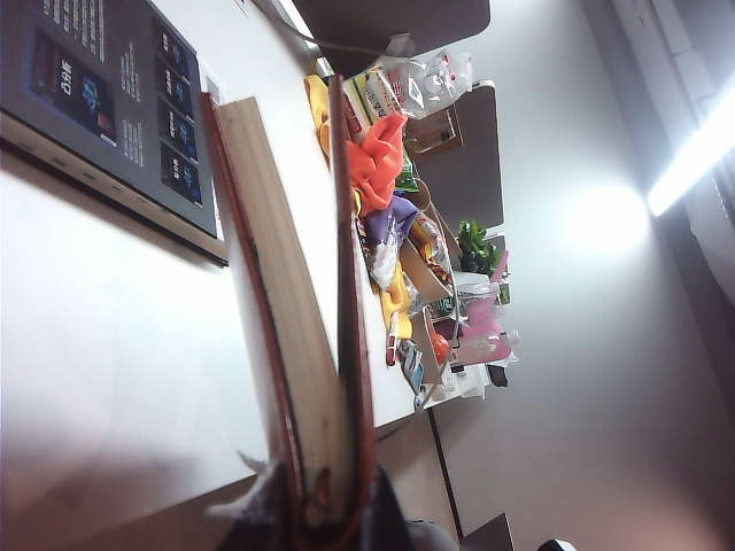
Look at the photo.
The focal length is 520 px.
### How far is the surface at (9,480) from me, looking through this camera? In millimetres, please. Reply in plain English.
In camera coordinates, the surface at (9,480) has a depth of 211 mm.

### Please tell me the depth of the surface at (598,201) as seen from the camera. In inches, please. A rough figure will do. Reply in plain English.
Seen from the camera, the surface at (598,201) lies at a depth of 188 in.

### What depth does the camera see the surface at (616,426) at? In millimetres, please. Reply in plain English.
From the lens, the surface at (616,426) is about 4584 mm away.

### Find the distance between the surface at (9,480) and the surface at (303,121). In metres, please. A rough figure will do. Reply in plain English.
The segment joining the surface at (9,480) and the surface at (303,121) has a length of 0.69 m.

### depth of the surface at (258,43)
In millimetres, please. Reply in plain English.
From the viewpoint of this photo, the surface at (258,43) is 701 mm away.

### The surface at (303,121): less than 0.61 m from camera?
No

